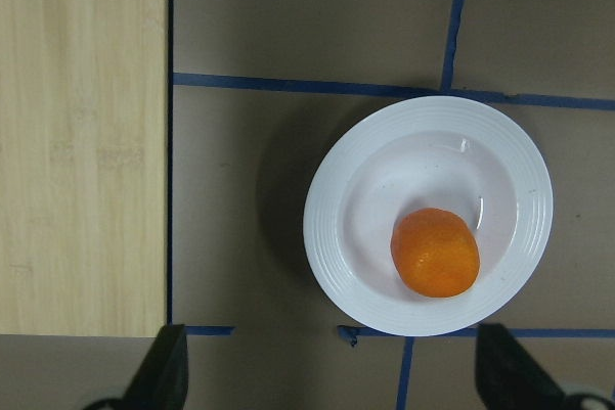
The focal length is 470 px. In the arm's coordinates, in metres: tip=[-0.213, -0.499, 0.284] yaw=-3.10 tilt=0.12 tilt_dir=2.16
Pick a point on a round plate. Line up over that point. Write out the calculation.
Round plate: at (449, 153)
Spot straight below the gripper: (284, 164)
Offset right in the image: about 0.152 m
Offset up in the image: about 0.009 m
Image right, in the arm's axes = (cos(yaw), sin(yaw)) = (cos(-3.10), sin(-3.10)) = (-0.999, -0.042)
Image up, in the arm's axes = (-sin(yaw), cos(yaw)) = (0.042, -0.999)
Move = offset right * image right + offset up * image up = 0.152 * (-0.999, -0.042) + 0.009 * (0.042, -0.999) = (-0.151, -0.015) m
Goal = tip + move = (-0.213, -0.499) + (-0.151, -0.015) = (-0.364, -0.514) m
Length of the move = sqrt((-0.151)^2 + (-0.015)^2) = 0.152 m
Lined up already (within 0.02 m)? 0.152 >= 0.02, so no
